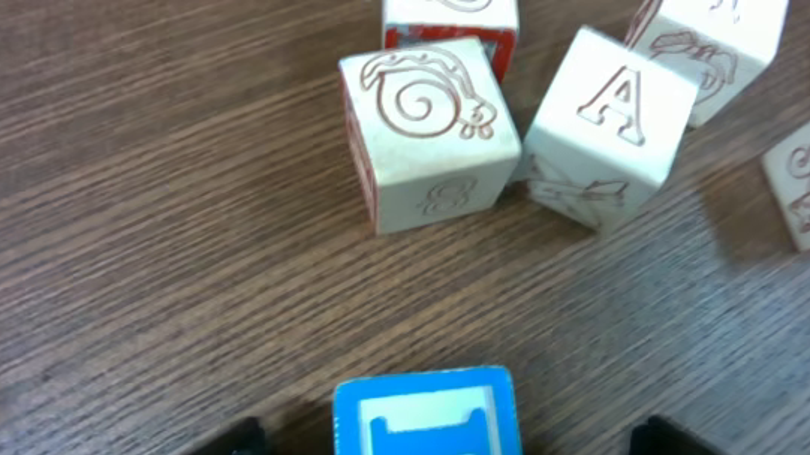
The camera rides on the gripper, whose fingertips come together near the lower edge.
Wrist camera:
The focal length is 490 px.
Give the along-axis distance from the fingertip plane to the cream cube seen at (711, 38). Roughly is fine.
6 centimetres
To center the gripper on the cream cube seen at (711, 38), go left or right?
right
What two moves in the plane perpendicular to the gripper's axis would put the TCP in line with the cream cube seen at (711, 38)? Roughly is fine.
right: 6 centimetres / up: 7 centimetres
